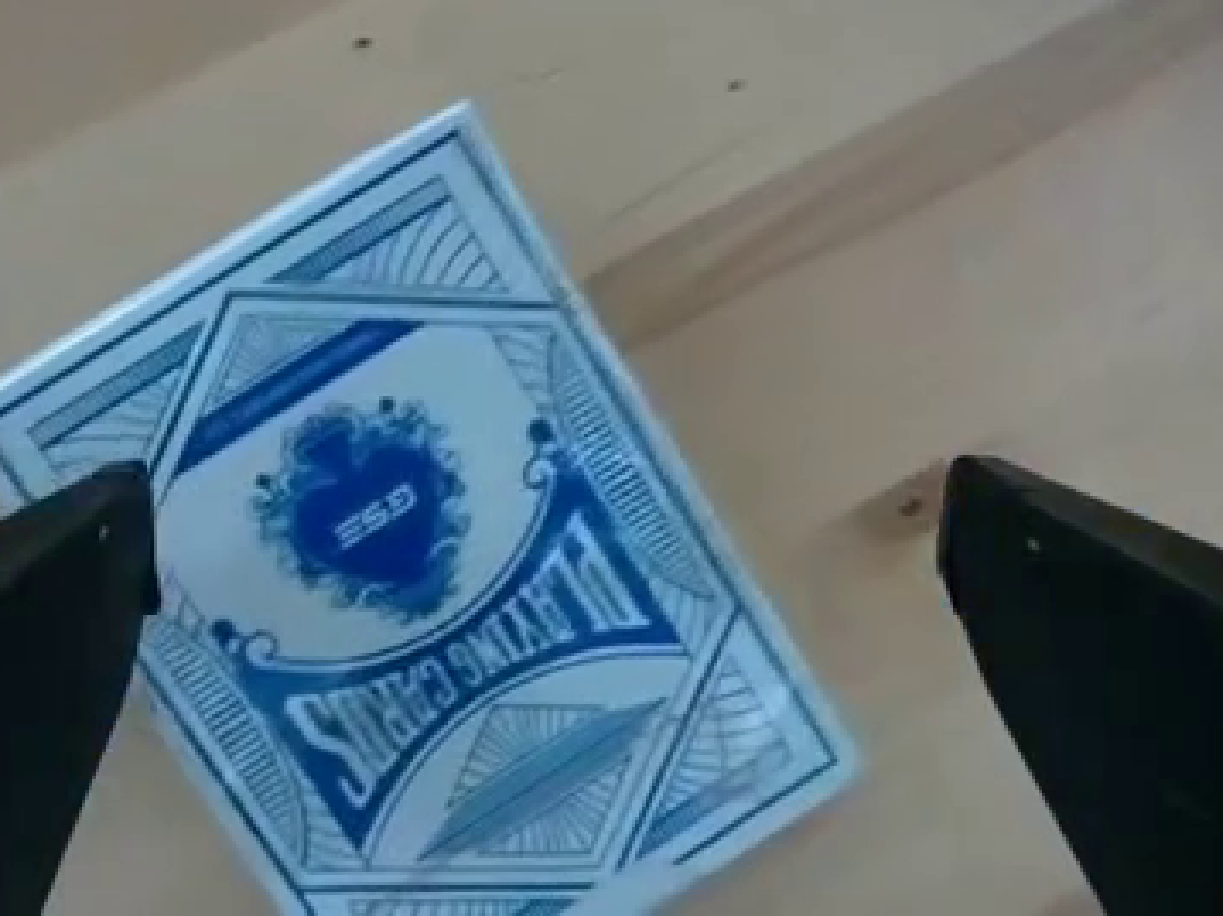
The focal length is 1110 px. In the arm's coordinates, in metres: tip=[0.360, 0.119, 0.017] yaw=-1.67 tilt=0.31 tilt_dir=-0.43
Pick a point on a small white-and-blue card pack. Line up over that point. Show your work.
Small white-and-blue card pack: pixel (418, 524)
Spot straight below the gripper: (535, 474)
Offset right in the image: about -0.014 m
Offset up in the image: about -0.005 m
Image right, in the arm's axes = (cos(yaw), sin(yaw)) = (cos(-1.67), sin(-1.67)) = (-0.099, -0.995)
Image up, in the arm's axes = (-sin(yaw), cos(yaw)) = (0.995, -0.099)
Move = offset right * image right + offset up * image up = -0.014 * (-0.099, -0.995) + (-0.005) * (0.995, -0.099) = (-0.004, 0.014) m
Goal = tip + move = (0.360, 0.119) + (-0.004, 0.014) = (0.356, 0.133) m
Length of the move = sqrt((-0.004)^2 + 0.014^2) = 0.015 m
Lined up before moving (within 0.02 m)? 0.015 < 0.02, so yes
